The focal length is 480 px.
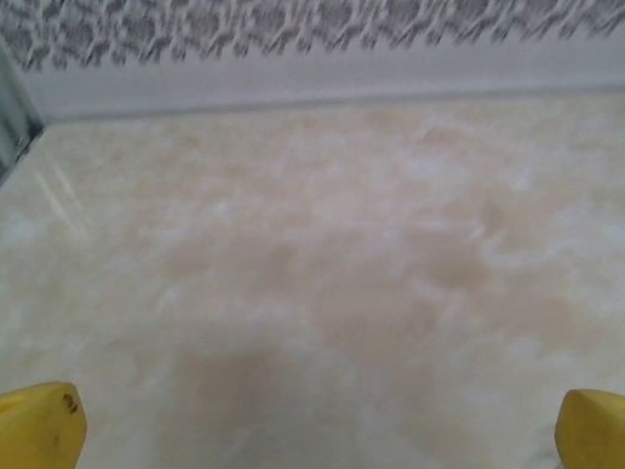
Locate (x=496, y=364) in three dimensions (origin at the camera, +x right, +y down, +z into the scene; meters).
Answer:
(0.095, 0.067, 0.243)

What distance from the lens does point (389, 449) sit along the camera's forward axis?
8.56 inches

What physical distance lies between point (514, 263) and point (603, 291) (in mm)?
50

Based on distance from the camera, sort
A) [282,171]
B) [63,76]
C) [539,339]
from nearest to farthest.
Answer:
[539,339], [282,171], [63,76]

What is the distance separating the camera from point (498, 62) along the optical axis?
0.440 meters

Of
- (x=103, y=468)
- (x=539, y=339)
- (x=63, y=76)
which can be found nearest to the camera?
(x=103, y=468)

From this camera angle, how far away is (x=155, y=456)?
0.224m

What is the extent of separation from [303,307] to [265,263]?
0.044 m

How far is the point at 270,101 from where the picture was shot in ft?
1.506

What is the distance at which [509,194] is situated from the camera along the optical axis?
335mm

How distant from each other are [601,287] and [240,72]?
35.5 cm

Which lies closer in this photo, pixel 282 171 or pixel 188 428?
pixel 188 428

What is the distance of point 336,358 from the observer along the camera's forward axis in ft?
0.833

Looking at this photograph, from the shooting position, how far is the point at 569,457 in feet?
0.297

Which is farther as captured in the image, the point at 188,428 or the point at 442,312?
the point at 442,312

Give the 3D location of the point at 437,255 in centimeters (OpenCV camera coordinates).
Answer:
(7.9, 1.3, 30.1)

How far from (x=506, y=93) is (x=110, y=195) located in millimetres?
356

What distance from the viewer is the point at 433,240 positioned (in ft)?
1.016

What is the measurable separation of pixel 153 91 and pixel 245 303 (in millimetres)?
286

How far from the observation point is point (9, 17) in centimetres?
43.3

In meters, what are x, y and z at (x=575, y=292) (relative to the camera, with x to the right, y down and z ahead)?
(0.152, 0.033, 0.271)

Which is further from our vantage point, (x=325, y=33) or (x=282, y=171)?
(x=325, y=33)

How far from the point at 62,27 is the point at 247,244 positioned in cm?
29.6
